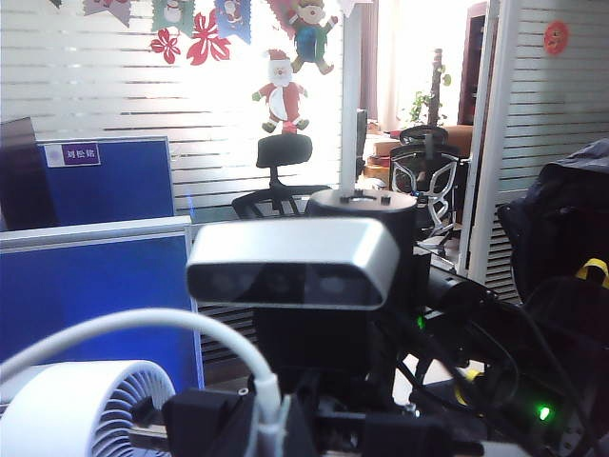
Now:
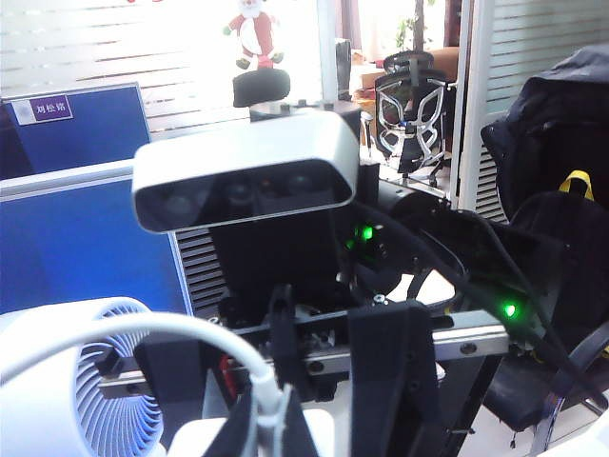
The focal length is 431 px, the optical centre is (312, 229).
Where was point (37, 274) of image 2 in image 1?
hidden
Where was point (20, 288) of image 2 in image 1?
hidden
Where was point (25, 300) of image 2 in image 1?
hidden
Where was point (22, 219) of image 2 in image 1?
[50, 269]
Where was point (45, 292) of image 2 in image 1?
hidden
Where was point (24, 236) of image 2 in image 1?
[48, 286]
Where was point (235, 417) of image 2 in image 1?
on the gripper
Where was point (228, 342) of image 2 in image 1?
moved
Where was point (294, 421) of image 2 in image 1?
on the gripper
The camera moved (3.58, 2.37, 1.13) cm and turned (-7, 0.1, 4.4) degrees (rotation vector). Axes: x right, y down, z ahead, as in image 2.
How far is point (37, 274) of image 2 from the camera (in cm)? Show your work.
Same point in image 1: hidden, so can't triangulate
Depth by eye ~ 64.1 cm
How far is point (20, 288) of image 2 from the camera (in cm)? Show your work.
Same point in image 1: hidden, so can't triangulate
Depth by eye ~ 64.2 cm
